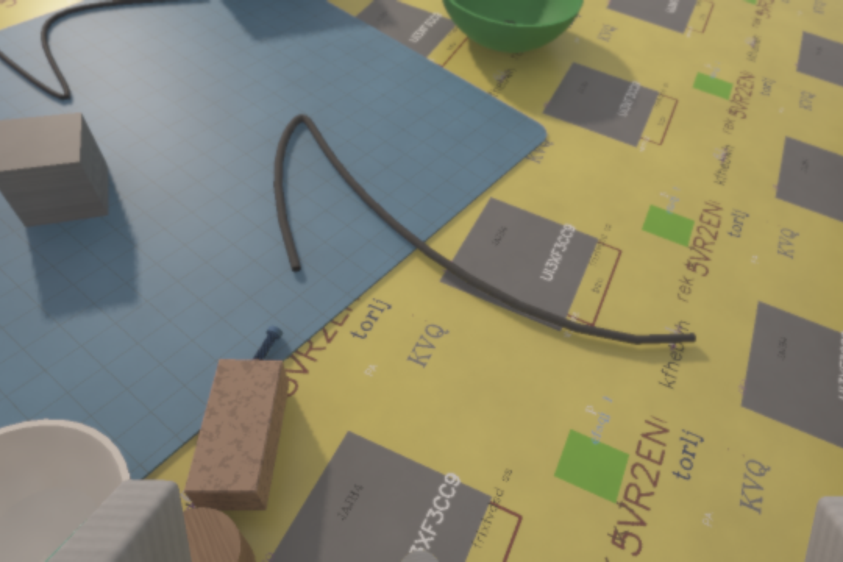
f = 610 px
### Question for the scene: gripper goes 100 mm ahead in its facing direction — is the bolt at pixel x=267, y=342 still beyond it? (yes/no)
yes

### The box at pixel x=239, y=436 closer than 120 mm to the fingertips? (yes/no)
no

### How far ahead of the fingertips, in the direction they point, is pixel x=8, y=253 (mm)? Answer in a sentence.
Pixel x=8, y=253 is 284 mm ahead.

### left/right distance from the fingertips to the block at pixel x=50, y=169
Measure in mm. Answer in a sentence.
It's 277 mm to the left.

### After going 100 mm forward, am I still short of pixel x=184, y=170? (yes/no)
yes

